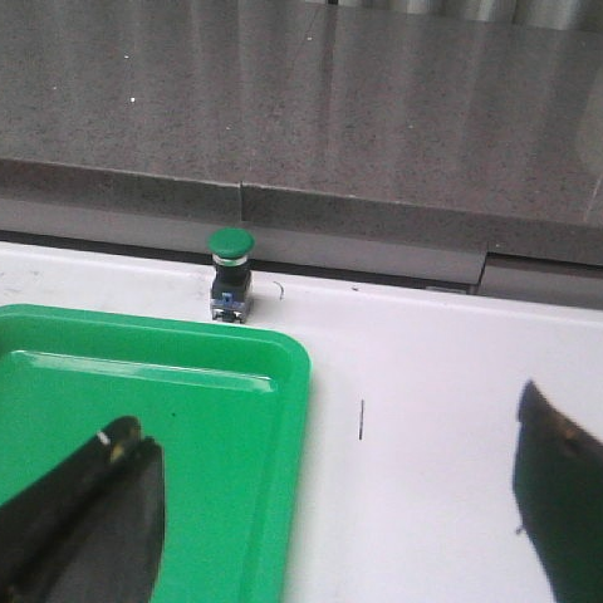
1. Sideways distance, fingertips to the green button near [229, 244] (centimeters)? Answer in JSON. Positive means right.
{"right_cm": -8.0}
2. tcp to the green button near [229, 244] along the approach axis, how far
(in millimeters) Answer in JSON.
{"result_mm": 381}
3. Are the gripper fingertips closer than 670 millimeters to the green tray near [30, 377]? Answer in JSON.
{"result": true}
